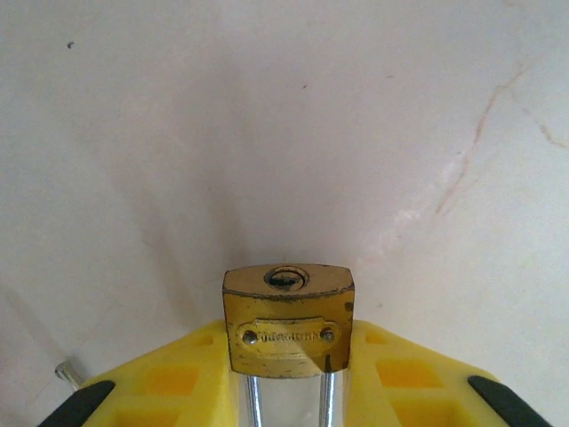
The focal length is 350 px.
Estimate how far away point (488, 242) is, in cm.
10.4
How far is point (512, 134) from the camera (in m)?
0.095
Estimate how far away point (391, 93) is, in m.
0.088
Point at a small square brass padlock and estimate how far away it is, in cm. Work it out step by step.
Pixel: (289, 311)
Edges: (226, 321), (352, 321)
Size in pixels = 352 - 226 = 126 px
Real size ≈ 3.0 cm
Distance from the camera = focal length · real size / size in pixels = 350 · 3.0 / 126 = 8.3 cm
